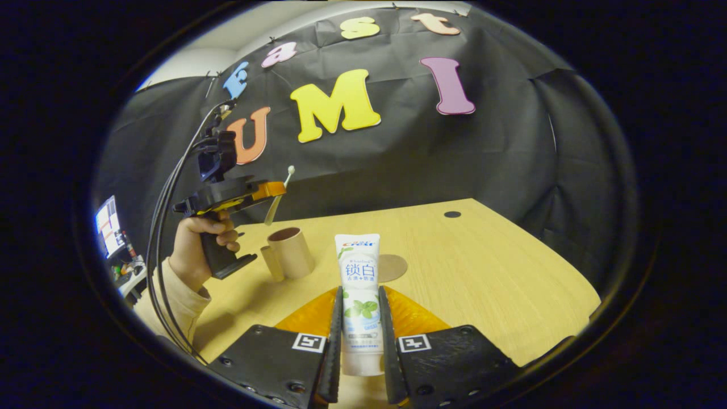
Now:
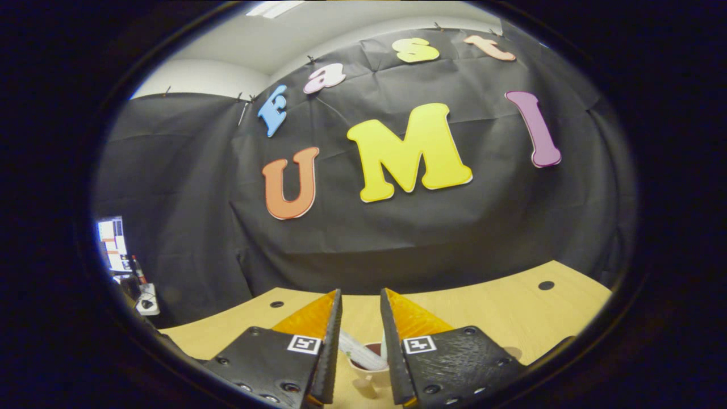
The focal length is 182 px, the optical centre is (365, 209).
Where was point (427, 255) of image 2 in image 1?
[346, 179]
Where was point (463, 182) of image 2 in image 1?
[373, 124]
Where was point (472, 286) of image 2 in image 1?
[385, 206]
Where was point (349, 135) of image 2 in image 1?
[291, 96]
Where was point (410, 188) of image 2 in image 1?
[333, 130]
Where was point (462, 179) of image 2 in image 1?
[372, 122]
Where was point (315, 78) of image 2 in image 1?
[272, 54]
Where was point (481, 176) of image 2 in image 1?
[388, 119]
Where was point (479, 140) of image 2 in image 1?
[390, 94]
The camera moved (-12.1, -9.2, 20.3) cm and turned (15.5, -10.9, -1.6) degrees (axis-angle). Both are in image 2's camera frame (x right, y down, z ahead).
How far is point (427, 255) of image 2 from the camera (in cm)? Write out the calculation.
In image 1: (346, 179)
Lens distortion: too large to triangulate
Depth ≈ 49.8 cm
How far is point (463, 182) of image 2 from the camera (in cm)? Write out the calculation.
In image 1: (373, 124)
Lens distortion: too large to triangulate
Depth ≈ 45.9 cm
